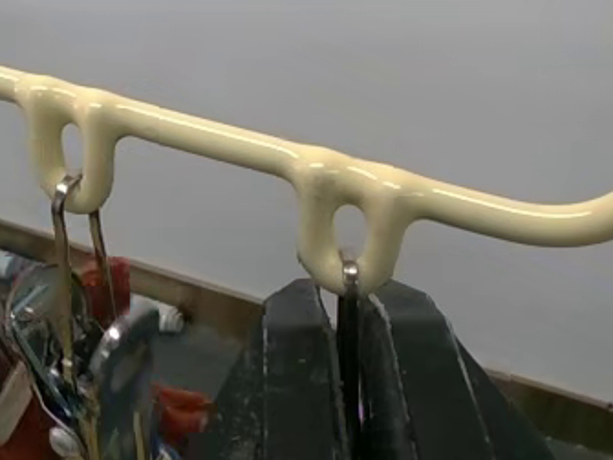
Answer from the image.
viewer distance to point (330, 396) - 2.8 inches
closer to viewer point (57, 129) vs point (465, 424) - point (465, 424)
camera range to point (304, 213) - 3.8 inches
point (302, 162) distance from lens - 3.8 inches
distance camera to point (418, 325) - 3.2 inches
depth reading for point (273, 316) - 3.3 inches
